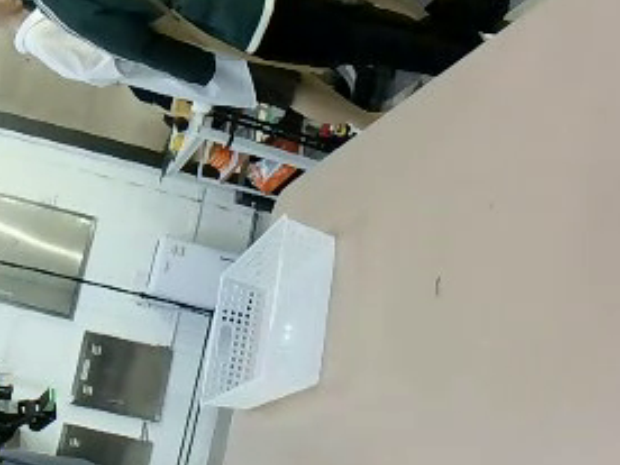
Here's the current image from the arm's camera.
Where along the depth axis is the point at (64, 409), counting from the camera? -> Looks like 3.985 m.
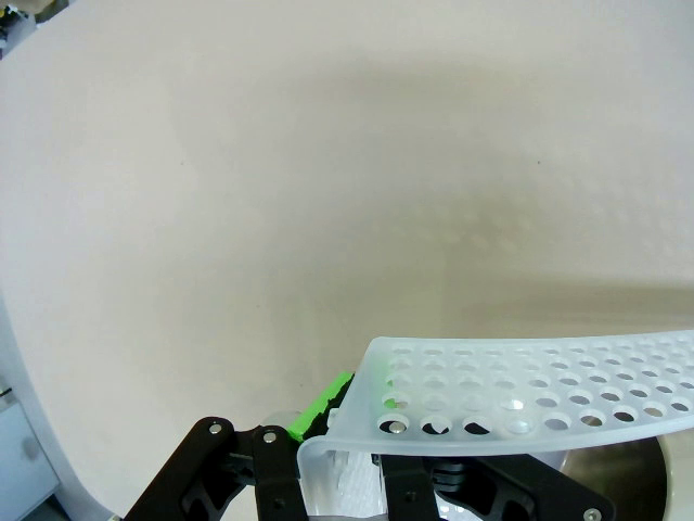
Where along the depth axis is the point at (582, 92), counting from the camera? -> Looks like 0.132 m.
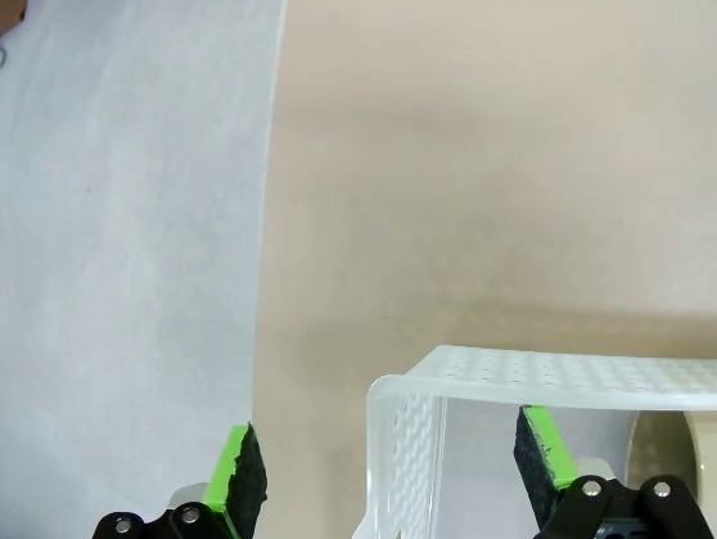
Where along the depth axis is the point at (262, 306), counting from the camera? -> Looks like 0.240 m.
